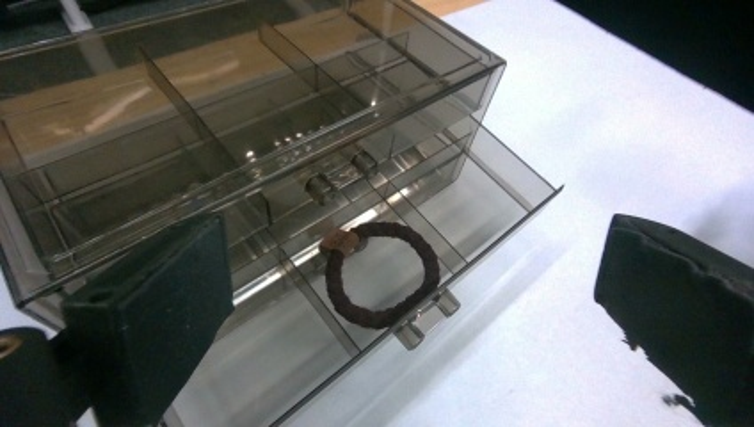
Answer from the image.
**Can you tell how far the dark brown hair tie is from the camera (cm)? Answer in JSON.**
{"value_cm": 18.4}

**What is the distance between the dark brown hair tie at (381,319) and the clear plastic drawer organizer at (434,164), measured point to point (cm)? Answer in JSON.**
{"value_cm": 11.1}

